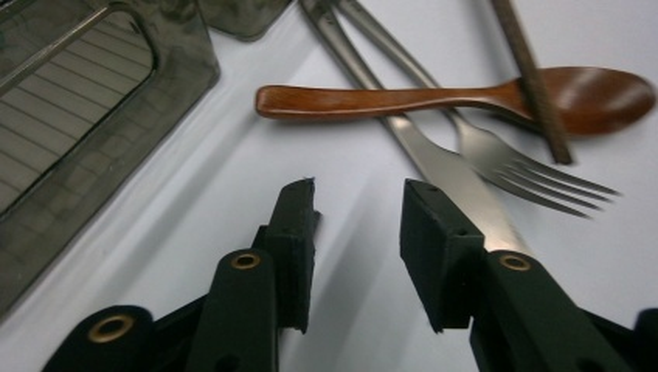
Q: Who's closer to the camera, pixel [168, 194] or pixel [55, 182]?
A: Pixel [55, 182]
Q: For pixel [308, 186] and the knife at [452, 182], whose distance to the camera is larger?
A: The knife at [452, 182]
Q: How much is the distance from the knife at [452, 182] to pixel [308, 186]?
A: 7.6 cm
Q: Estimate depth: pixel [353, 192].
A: 15.0 cm
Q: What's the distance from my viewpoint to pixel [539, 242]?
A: 13.8 cm
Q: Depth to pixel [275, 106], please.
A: 15.1 cm
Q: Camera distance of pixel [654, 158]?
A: 15.6 cm
